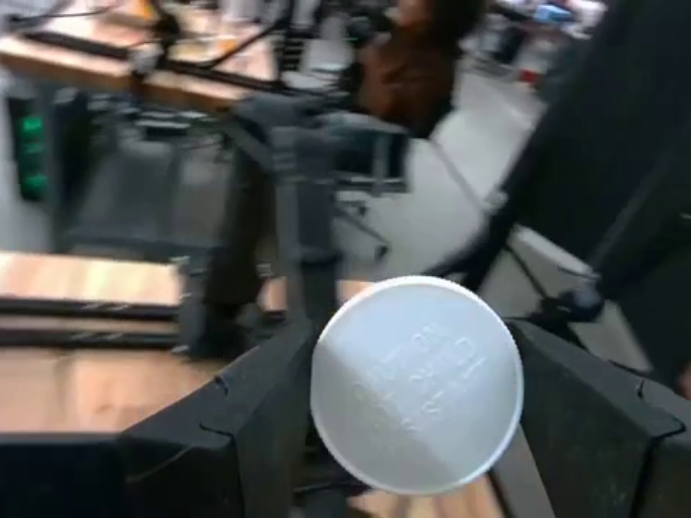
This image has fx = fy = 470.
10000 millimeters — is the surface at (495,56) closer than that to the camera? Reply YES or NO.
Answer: YES.
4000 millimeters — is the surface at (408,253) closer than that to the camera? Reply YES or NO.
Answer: YES.
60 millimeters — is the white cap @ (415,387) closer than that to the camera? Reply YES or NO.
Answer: NO.
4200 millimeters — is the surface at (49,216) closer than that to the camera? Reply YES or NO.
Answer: YES.
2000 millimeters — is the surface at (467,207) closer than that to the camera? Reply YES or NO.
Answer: NO.
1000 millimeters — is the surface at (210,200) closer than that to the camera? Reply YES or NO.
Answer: NO.
